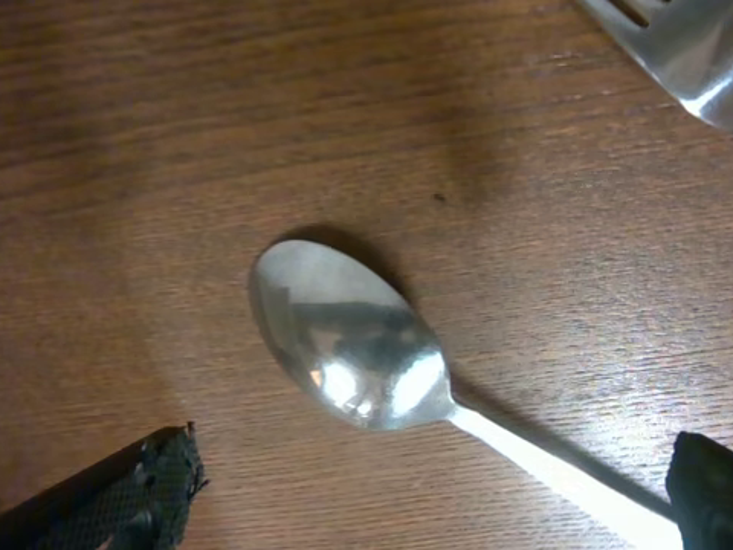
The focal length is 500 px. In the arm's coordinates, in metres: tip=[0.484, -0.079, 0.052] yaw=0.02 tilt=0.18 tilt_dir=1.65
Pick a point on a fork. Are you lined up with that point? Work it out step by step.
Fork: pixel (704, 45)
Going straight down, the gripper lands at: (430, 350)
Error right in the image ≈ 0.069 m
Error up in the image ≈ 0.084 m
Image right, in the arm's axes = (cos(yaw), sin(yaw)) = (cos(0.02), sin(0.02)) = (1.000, 0.020)
Image up, in the arm's axes = (-sin(yaw), cos(yaw)) = (-0.020, 1.000)
Move = error right × image right + error up × image up = 0.069 × (1.000, 0.020) + 0.084 × (-0.020, 1.000) = (0.067, 0.085) m
Target = tip + move = (0.484, -0.079) + (0.067, 0.085) = (0.551, 0.006) m
Distance to move = √(0.067² + 0.085²) = 0.108 m
Lined up (within 0.02 m)? 0.108 ≥ 0.02, so no
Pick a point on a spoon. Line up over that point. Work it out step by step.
Spoon: pixel (351, 344)
Going straight down, the gripper lands at: (430, 350)
Error right in the image ≈ -0.023 m
Error up in the image ≈ 0.001 m
Image right, in the arm's axes = (cos(yaw), sin(yaw)) = (cos(0.02), sin(0.02)) = (1.000, 0.020)
Image up, in the arm's axes = (-sin(yaw), cos(yaw)) = (-0.020, 1.000)
Move = error right × image right + error up × image up = -0.023 × (1.000, 0.020) + 0.001 × (-0.020, 1.000) = (-0.023, 0.001) m
Target = tip + move = (0.484, -0.079) + (-0.023, 0.001) = (0.461, -0.078) m
Distance to move = √((-0.023)² + 0.001²) = 0.023 m
Lined up to begin with (within 0.02 m)? 0.023 ≥ 0.02, so no
